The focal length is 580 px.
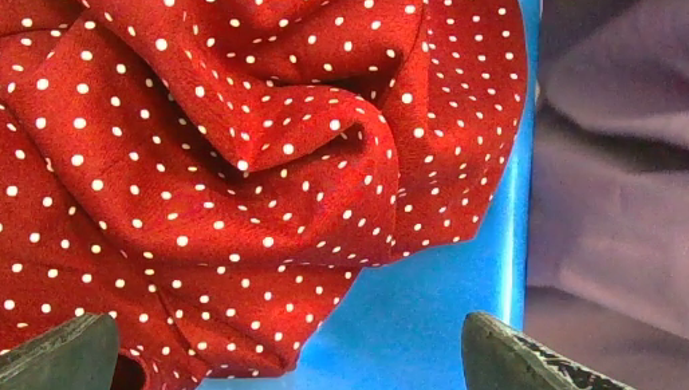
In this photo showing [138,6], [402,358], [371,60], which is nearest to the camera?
[138,6]

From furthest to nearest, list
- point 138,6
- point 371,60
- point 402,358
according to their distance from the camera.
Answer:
1. point 402,358
2. point 371,60
3. point 138,6

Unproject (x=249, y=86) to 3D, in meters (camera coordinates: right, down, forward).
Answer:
(-0.039, -0.044, 0.235)

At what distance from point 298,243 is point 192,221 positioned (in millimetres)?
40

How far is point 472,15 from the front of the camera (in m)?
0.301

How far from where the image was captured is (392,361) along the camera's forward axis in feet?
0.928

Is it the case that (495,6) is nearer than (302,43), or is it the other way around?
(302,43)

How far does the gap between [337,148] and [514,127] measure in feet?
0.336

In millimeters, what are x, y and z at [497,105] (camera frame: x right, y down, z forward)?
(71, -41, 275)

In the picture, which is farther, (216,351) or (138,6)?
(216,351)

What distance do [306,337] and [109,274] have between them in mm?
90

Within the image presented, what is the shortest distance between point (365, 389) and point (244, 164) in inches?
5.17

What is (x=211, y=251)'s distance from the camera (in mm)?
204

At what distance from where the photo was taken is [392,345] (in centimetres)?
28.8

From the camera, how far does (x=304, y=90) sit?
0.231m

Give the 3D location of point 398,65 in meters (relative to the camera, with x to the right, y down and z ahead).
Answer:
(0.020, -0.049, 0.225)

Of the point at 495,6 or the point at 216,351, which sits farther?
the point at 495,6

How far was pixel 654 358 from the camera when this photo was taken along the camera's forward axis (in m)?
0.274

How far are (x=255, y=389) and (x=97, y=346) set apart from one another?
148 millimetres

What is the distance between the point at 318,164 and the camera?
21.2 centimetres

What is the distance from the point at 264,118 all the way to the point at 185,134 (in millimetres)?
39

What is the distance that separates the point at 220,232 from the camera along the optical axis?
0.668ft

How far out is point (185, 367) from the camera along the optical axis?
0.793ft
